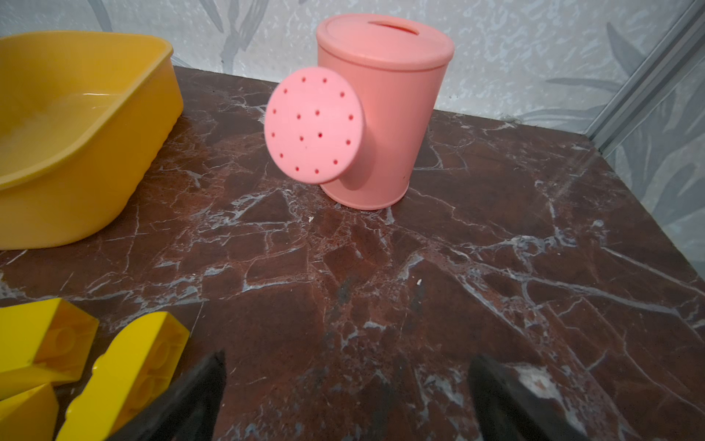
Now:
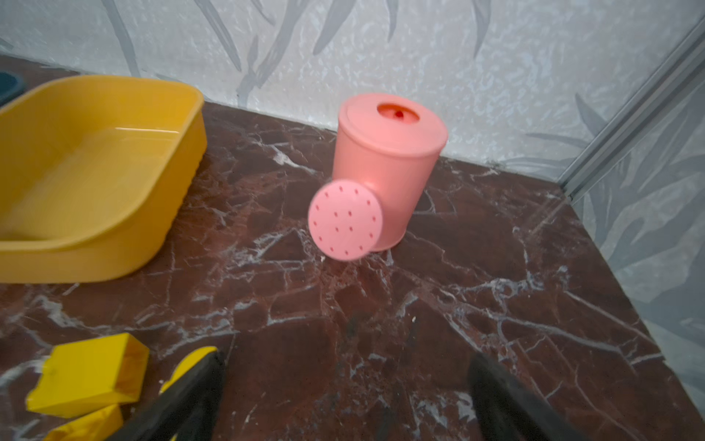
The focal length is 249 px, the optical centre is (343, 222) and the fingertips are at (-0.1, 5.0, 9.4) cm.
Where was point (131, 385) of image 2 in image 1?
[68, 361]
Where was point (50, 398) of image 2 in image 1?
out of view
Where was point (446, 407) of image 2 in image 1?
[461, 382]
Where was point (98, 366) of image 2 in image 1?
[19, 338]
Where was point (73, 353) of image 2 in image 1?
out of view
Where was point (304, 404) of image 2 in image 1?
[284, 381]
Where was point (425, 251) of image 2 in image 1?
[432, 208]
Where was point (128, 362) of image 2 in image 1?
[62, 333]
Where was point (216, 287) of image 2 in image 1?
[184, 252]
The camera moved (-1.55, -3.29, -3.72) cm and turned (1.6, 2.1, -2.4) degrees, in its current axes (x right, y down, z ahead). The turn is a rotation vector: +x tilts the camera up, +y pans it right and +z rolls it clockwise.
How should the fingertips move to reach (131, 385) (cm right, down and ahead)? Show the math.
In image 1: (68, 361)
Lens distortion: small
With the camera's turn undone = (68, 361) rotated by (-1.6, -2.1, 2.4) degrees = (36, 364)
Disparity in x = 36 - 131 = -95 px
Pixels from centre = 36 - 343 = -307 px
Depth = (focal length * move right - pixels from centre * move ahead) / disparity = (249 * (-1.55) - (-307) * (-3.72)) / (-95) = (-385.95 - 1142.04) / (-95) = -1527.99 / (-95) = 16.1 cm
Right of the camera ~ -13.8 cm
Down from the camera ~ 9.9 cm
Offset = (right, down, depth) - fingertips = (-13.8, 9.9, 16.1) - (-0.1, 5.0, 9.4) = (-13.7, 4.9, 6.7) cm
Is that point where the fingertips would close? no
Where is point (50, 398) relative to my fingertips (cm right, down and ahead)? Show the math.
In image 1: out of view, so can't triangulate
Estimated depth ~ 14.4 cm
Right of the camera ~ -17.0 cm
Down from the camera ~ 9.6 cm
Offset = (right, down, depth) - fingertips = (-17.0, 9.6, 14.4) - (-0.1, 5.0, 9.4) = (-16.9, 4.6, 5.0) cm
Is that point where the fingertips would close? no
